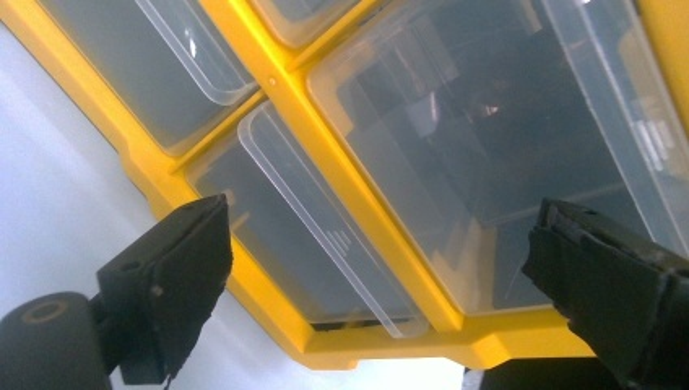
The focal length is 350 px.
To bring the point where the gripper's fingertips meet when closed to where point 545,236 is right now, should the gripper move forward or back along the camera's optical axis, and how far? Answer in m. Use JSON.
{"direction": "back", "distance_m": 0.028}

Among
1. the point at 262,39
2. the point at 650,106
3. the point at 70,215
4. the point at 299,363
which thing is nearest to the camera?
the point at 650,106

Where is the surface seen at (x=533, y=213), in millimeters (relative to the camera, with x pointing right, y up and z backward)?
(56, -6, -104)

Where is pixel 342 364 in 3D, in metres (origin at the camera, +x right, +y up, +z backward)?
(-0.001, -0.091, -0.188)

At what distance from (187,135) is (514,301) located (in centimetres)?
15.1

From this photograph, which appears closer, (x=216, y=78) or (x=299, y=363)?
(x=216, y=78)

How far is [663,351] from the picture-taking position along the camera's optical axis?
0.061 m

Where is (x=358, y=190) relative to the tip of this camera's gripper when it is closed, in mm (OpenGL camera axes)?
(-4, 8, -15)

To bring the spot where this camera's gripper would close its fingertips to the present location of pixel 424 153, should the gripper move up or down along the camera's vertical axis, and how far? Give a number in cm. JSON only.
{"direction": "up", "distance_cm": 2.0}

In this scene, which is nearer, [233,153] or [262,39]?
[262,39]

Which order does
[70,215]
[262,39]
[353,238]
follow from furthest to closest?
[70,215] > [353,238] > [262,39]

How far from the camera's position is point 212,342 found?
7.45 inches

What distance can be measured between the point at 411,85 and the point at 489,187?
0.133ft

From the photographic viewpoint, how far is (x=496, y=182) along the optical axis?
0.110 meters

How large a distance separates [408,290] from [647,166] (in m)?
0.090

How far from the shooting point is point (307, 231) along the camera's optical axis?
15.9cm

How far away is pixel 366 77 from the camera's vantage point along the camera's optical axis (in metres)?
0.108

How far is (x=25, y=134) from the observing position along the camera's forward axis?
0.517 feet

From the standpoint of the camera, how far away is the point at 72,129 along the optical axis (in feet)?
0.563

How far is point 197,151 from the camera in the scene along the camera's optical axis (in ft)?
0.517

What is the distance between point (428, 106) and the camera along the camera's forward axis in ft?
0.346

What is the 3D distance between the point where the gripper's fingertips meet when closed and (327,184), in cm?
2.7

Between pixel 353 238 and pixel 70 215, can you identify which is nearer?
pixel 353 238

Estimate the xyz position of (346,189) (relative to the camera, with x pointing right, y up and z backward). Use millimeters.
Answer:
(1, 2, -128)

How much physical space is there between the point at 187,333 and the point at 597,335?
84 mm

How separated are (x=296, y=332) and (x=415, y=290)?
8.9 cm

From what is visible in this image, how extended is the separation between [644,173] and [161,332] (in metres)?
0.106
